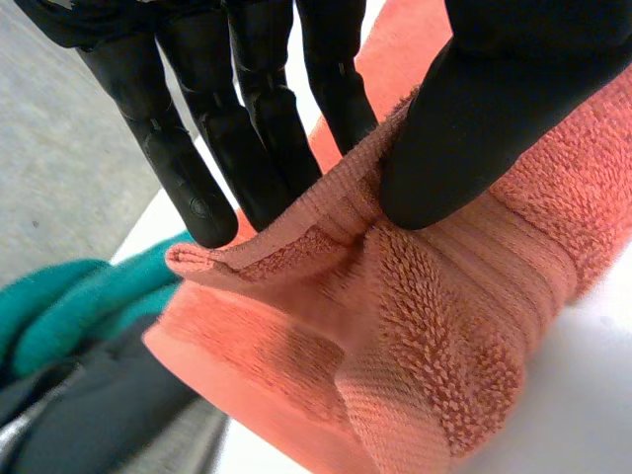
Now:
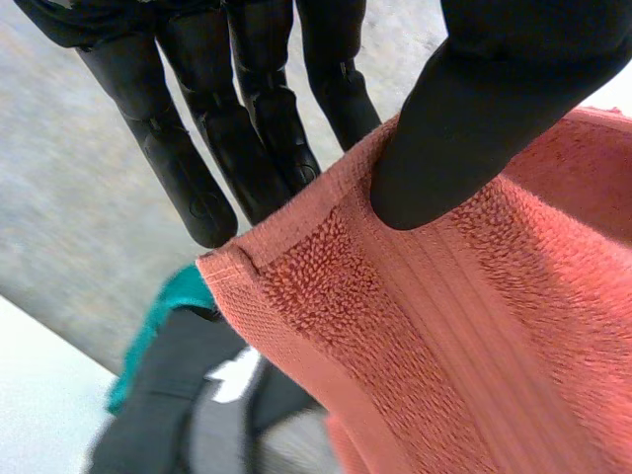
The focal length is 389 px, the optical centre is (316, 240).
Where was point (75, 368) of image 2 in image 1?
out of view
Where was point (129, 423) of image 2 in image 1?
out of view
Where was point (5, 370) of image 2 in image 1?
out of view
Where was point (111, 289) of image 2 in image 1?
out of view
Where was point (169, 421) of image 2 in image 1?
out of view
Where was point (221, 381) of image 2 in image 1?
out of view
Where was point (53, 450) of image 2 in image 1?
out of view
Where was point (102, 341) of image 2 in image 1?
out of view
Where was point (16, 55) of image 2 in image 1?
out of view
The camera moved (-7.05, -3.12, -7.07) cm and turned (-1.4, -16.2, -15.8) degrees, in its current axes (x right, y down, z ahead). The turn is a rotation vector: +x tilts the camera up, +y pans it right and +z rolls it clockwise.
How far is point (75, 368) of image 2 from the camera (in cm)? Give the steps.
In image 1: out of view, so can't triangulate
Depth ≈ 57.2 cm
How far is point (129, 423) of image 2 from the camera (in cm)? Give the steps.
In image 1: out of view, so can't triangulate
Depth ≈ 28.1 cm
